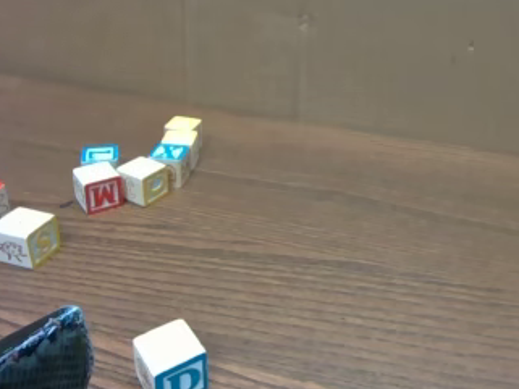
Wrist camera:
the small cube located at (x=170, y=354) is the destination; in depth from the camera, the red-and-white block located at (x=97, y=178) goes closer
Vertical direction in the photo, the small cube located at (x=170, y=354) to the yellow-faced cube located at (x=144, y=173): up.
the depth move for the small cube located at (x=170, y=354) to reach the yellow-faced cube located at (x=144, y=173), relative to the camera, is farther
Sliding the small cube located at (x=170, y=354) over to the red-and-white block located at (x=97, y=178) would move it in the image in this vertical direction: up.
